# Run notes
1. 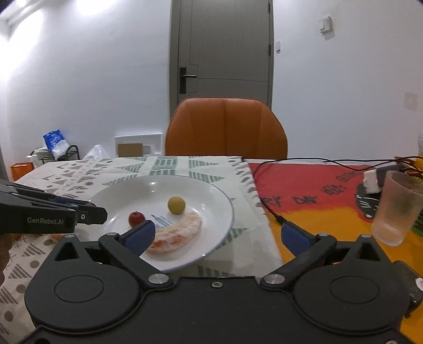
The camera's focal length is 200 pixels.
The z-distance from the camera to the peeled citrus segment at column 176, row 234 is twenty-one centimetres.
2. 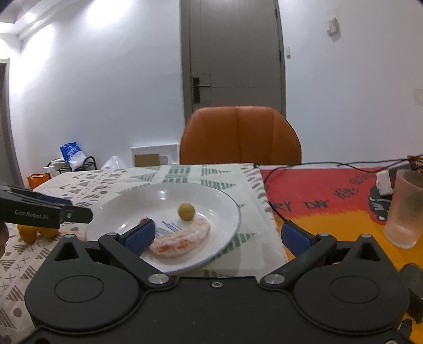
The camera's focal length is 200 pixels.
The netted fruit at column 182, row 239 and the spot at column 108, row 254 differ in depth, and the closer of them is the spot at column 108, row 254.
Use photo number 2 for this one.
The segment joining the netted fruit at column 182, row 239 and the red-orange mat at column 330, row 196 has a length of thirty centimetres.
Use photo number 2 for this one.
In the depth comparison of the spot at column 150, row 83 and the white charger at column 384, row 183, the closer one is the white charger at column 384, row 183.
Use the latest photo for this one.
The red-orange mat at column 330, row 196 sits thirty-five centimetres from the camera.
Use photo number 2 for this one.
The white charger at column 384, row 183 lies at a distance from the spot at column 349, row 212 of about fourteen centimetres.
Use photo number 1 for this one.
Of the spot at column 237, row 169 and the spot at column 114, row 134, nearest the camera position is the spot at column 237, row 169.
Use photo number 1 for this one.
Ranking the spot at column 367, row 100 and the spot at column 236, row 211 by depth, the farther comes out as the spot at column 367, row 100.
